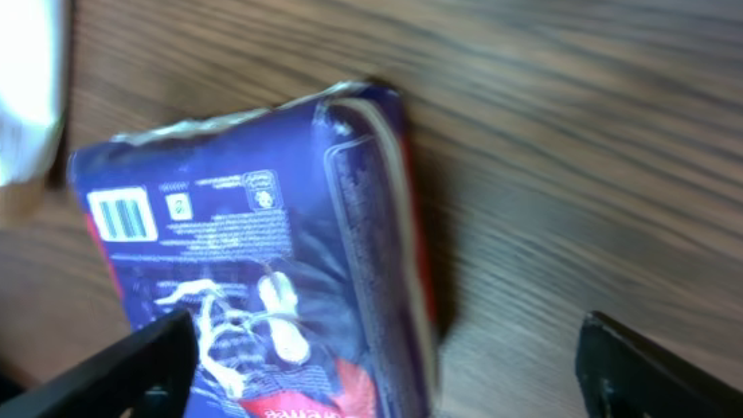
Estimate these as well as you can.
Is it a move to the right to line the TCP up with the white tube at column 7, row 69? Answer yes or no.
No.

Along the tool's pointing axis, how far past the tip is the white tube at column 7, row 69? I need it in meters.
0.127

Seen from my wrist camera, is the white tube at column 7, row 69 above or below my line, and how far? I need it in meters. Positive means up.
0.033

